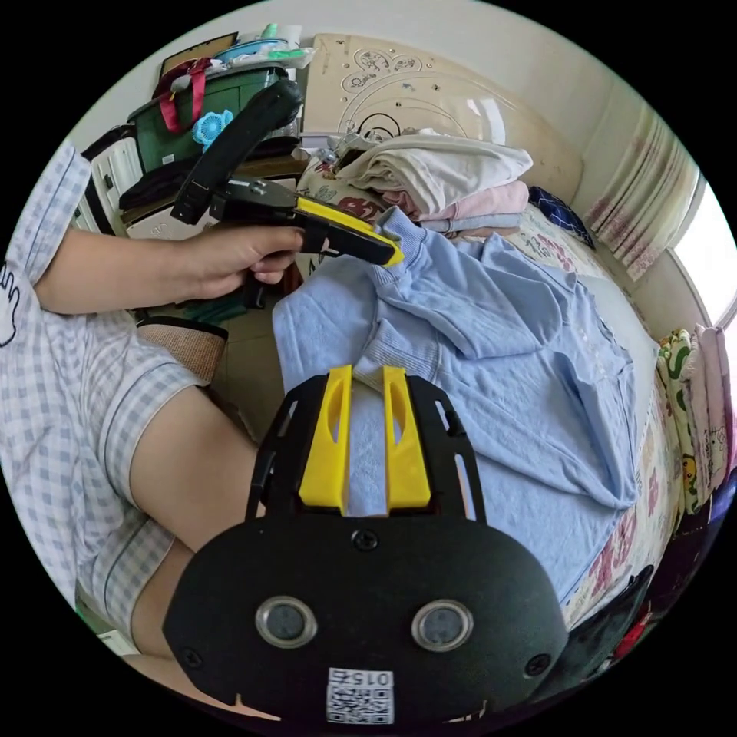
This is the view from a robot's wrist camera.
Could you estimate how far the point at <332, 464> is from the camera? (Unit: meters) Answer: roughly 0.069 m
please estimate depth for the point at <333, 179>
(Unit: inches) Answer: roughly 16.6 in
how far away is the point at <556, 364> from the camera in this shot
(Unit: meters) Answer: roughly 0.260 m
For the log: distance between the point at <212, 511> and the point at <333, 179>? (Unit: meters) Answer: roughly 0.688 m
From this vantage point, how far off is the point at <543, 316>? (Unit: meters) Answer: roughly 0.269 m
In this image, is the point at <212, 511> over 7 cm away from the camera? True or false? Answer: true
